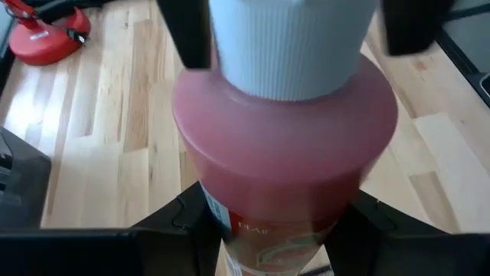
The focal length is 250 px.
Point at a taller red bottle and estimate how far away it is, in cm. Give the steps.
Pixel: (285, 111)
Edges: (185, 143), (396, 114)
Apparent size = √((396 − 185)² + (143 − 114)²) = 213 px
True size ≈ 4.5 cm
Depth = focal length × true size / apparent size = 250 × 4.5 / 213 = 5.3 cm
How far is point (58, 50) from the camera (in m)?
0.458
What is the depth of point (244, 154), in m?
0.047
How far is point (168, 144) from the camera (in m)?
0.352
